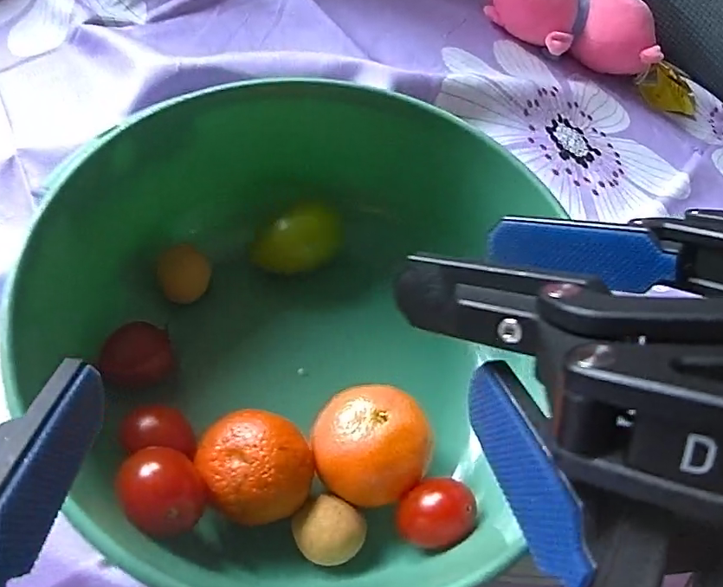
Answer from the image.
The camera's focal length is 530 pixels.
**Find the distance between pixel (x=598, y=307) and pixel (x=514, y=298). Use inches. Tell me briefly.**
The straight-line distance between pixel (x=598, y=307) and pixel (x=514, y=298) is 1.0 inches.

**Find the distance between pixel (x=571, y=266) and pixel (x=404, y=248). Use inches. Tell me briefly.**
The straight-line distance between pixel (x=571, y=266) and pixel (x=404, y=248) is 4.5 inches.

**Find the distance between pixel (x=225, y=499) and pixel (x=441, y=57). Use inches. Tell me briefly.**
The straight-line distance between pixel (x=225, y=499) and pixel (x=441, y=57) is 14.1 inches.

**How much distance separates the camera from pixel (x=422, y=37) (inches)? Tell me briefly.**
The camera is separated from pixel (x=422, y=37) by 15.8 inches.

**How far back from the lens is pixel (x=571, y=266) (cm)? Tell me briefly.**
In this image, the depth of pixel (x=571, y=266) is roughly 14.5 centimetres.

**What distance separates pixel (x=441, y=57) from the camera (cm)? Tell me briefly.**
Relative to the camera, pixel (x=441, y=57) sits at a depth of 39.0 centimetres.

